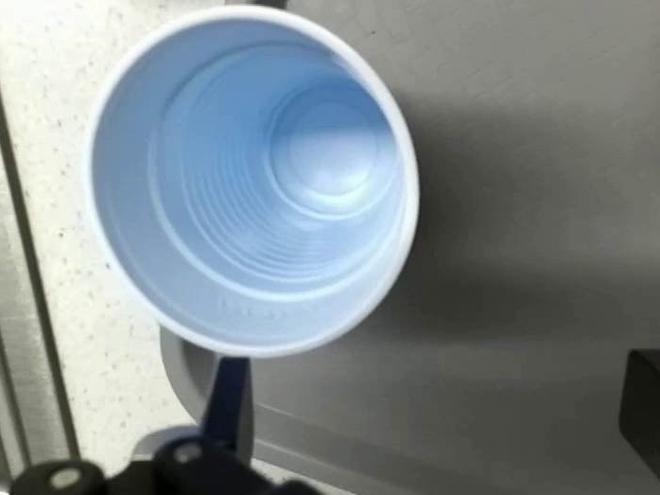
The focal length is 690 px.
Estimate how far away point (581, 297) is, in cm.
29.0
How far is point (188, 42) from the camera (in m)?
0.181
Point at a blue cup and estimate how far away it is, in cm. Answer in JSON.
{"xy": [252, 179], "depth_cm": 28.0}
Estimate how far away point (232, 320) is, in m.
0.209
